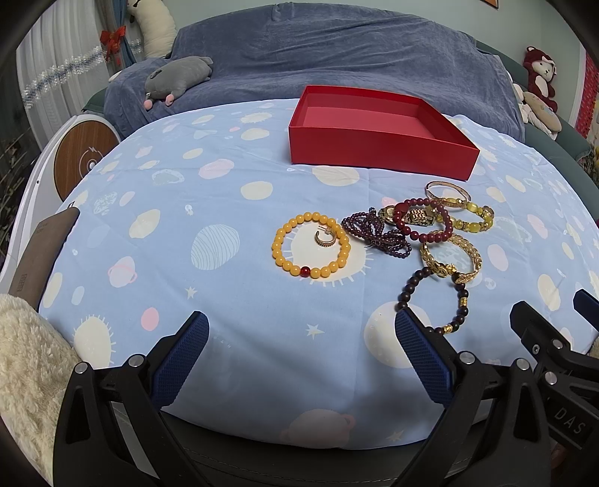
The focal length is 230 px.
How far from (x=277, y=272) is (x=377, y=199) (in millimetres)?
127

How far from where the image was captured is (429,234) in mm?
175

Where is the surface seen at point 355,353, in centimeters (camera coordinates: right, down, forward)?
(3.5, 6.8, 12.9)

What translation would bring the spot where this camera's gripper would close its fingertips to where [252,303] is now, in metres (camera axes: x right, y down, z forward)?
(-0.033, 0.007, 0.025)

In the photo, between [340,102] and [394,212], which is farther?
[340,102]

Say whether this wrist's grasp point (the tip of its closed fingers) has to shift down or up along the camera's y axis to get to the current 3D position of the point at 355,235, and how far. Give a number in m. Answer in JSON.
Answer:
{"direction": "up", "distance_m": 0.042}

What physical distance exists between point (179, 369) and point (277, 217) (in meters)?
0.157

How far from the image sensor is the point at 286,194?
229 mm

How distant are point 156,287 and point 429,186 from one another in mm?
299

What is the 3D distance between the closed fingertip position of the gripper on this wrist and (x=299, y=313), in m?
0.022

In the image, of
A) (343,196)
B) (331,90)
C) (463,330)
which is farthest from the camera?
(331,90)

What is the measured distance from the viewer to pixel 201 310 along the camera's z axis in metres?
0.152

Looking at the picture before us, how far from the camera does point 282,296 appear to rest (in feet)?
0.518

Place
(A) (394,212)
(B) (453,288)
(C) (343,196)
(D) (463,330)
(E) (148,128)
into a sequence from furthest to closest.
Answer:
(E) (148,128), (C) (343,196), (A) (394,212), (B) (453,288), (D) (463,330)

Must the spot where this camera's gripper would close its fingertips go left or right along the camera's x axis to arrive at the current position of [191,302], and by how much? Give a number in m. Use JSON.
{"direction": "left", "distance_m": 0.082}

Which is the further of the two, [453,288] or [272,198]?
[272,198]

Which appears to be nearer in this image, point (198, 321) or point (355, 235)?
point (198, 321)

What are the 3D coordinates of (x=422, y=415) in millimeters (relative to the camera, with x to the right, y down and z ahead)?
(75, 105, 97)

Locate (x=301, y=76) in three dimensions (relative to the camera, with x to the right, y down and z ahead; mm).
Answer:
(7, -749, 840)

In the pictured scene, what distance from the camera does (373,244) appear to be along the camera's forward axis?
0.183 m

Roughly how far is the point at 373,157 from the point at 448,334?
203 mm

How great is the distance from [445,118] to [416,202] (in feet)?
0.722

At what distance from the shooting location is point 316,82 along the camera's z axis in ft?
2.593

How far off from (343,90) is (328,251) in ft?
1.208

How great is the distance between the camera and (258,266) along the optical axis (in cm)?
17.5

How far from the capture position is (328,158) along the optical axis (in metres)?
0.255

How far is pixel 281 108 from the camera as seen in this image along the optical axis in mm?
425
